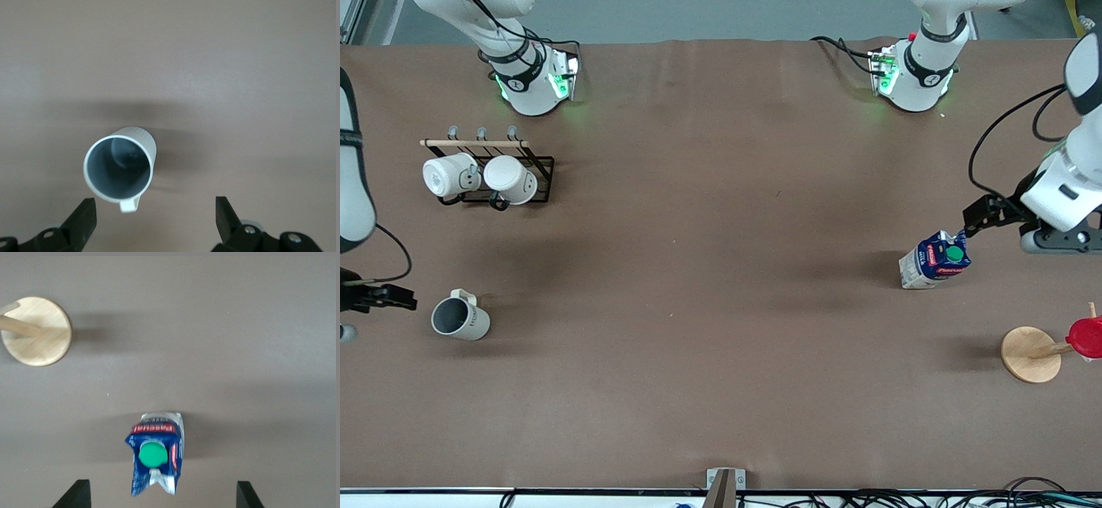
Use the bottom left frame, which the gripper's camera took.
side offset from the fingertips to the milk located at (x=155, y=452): Left 2 cm
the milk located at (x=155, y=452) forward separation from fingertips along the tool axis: 14 cm
